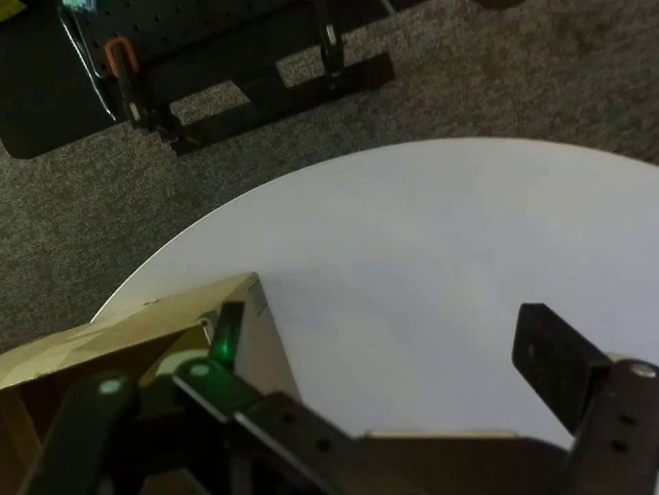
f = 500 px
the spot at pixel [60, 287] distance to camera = 148.8 centimeters
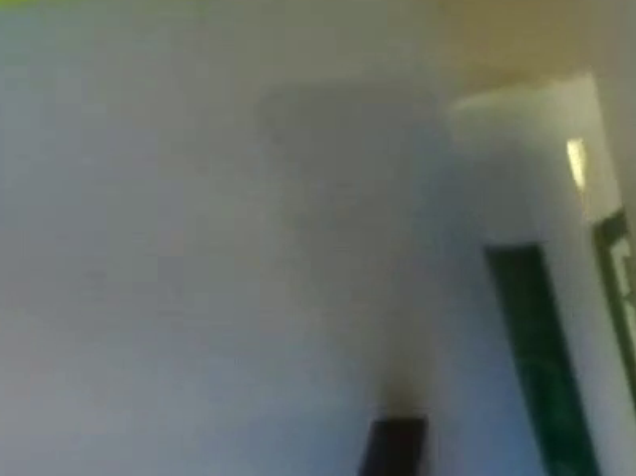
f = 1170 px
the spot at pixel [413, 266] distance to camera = 15.2 centimeters
